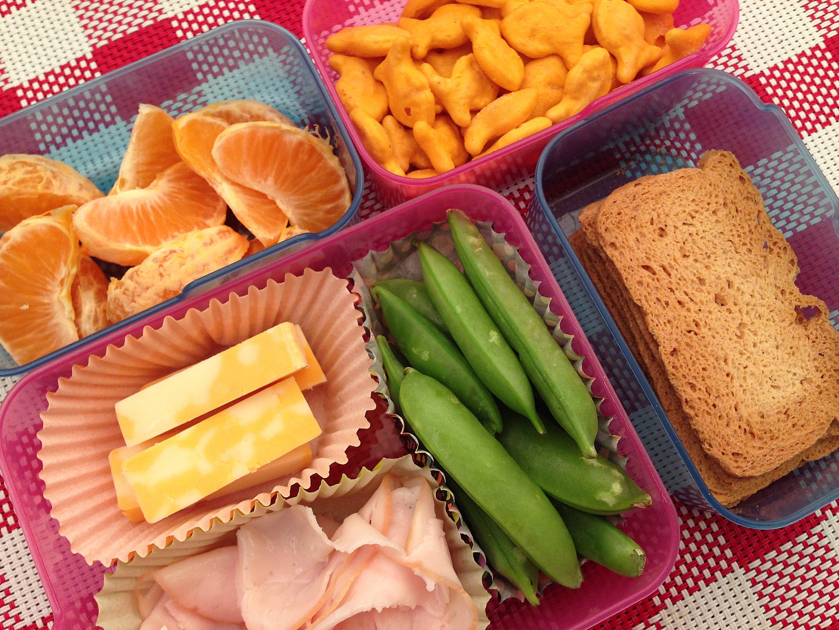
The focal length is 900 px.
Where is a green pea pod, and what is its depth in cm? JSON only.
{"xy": [527, 334], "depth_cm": 23.9}
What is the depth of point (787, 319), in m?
0.263
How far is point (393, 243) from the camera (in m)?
0.259
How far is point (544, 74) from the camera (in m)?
0.272
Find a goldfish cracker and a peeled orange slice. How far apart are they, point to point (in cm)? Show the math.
Goldfish cracker: pixel (405, 85), depth ≈ 26.4 cm
Peeled orange slice: pixel (148, 216), depth ≈ 25.7 cm
Offset in the image plane ≈ 8.3 cm
Depth offset = 26.4 - 25.7 = 0.7 cm
Straight-line distance = √(offset in the image plane² + depth offset²) = √(8.3² + 0.7²) = 8.3 cm
